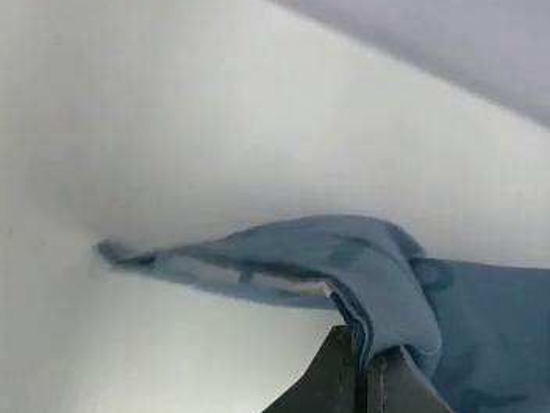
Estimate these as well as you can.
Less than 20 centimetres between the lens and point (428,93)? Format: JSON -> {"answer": false}
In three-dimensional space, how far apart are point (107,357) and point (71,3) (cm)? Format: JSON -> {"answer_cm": 25.4}
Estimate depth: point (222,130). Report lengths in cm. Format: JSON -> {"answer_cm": 49.6}
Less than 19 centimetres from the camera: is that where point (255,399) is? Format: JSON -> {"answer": false}
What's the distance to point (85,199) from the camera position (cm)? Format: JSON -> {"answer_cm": 44.9}
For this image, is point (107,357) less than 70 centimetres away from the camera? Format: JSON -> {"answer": true}
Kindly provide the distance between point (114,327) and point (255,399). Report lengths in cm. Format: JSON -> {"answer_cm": 11.6}
